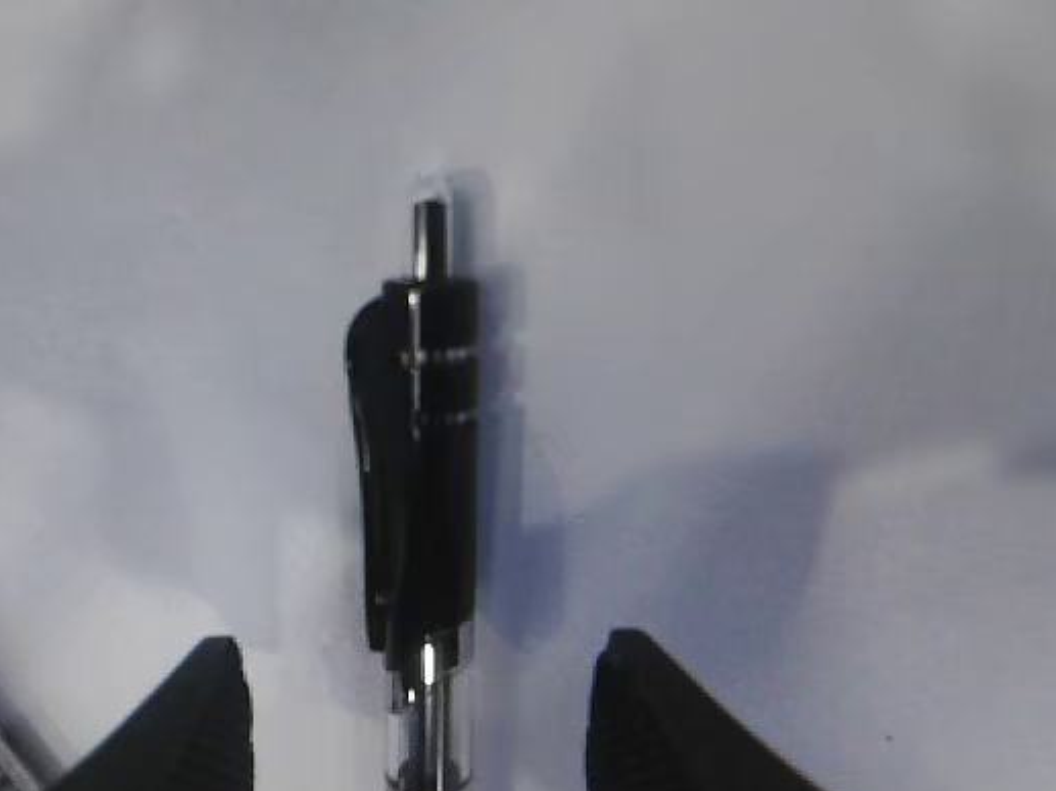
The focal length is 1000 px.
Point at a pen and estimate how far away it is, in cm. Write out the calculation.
Position in the image: (425, 612)
Endpoints: (363, 586), (474, 588)
Size in pixels = √((474 − 363)² + (588 − 586)²) = 111 px
Real size ≈ 1.4 cm
Depth = focal length × real size ÷ size in pixels = 1000 × 1.4 ÷ 111 = 12.6 cm
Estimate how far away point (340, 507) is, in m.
0.131
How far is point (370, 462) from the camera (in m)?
0.121
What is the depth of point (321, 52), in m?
0.117
